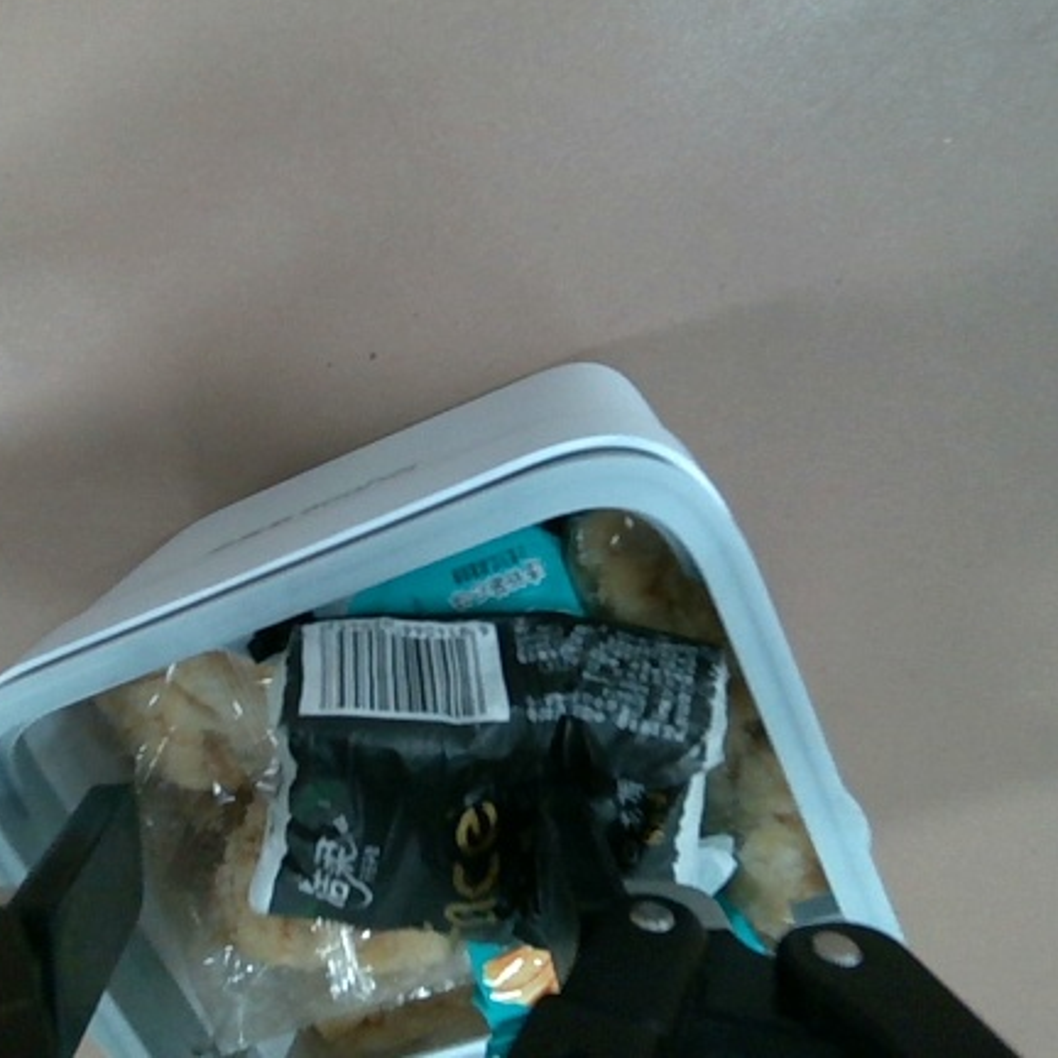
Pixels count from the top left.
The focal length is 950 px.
The real-world width of the black packet at [429, 733] is close to 0.066 m.
The distance from the camera to the black packet at [429, 733] is 0.154 m.
The camera is separated from the teal packet at [517, 574] by 0.169 m.
The 3D distance between the teal packet at [517, 574] and the black packet at [429, 733] comes to 0.033 m.
